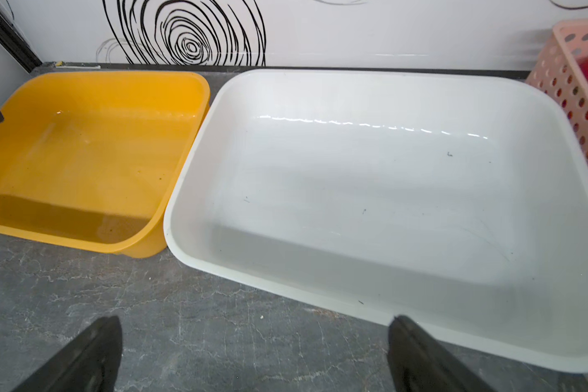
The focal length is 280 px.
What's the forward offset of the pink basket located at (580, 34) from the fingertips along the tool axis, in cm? That'd be 26.4 cm.
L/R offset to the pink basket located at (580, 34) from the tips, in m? Probably 0.345 m to the right.
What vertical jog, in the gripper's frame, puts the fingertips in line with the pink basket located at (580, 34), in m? Move the gripper 0.079 m up.
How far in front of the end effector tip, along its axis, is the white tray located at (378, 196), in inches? That'd be 8.3 in.
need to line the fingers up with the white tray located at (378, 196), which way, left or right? Easy: right.
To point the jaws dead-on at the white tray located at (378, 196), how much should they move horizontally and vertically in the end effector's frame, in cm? The gripper should go 14.2 cm to the right and 7.8 cm down.
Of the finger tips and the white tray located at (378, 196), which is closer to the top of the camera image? The white tray located at (378, 196) is closer to the top edge than the finger tips.
